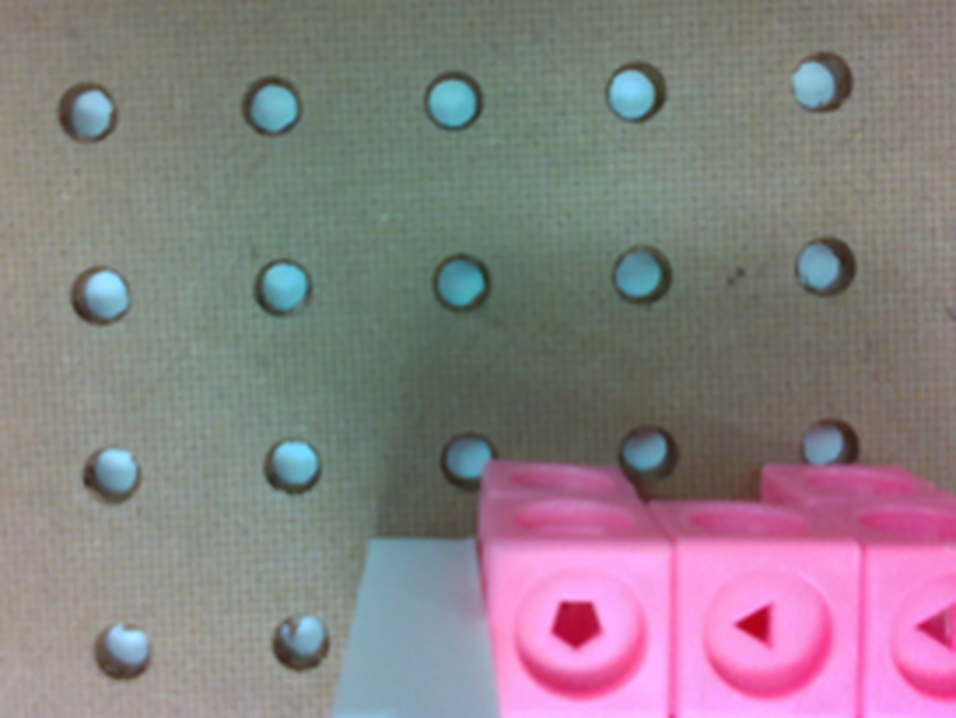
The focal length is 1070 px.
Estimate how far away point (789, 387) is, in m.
0.151
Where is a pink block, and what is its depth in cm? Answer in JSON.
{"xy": [765, 583], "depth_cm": 11.3}
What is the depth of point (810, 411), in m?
0.151
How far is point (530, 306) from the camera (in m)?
0.151
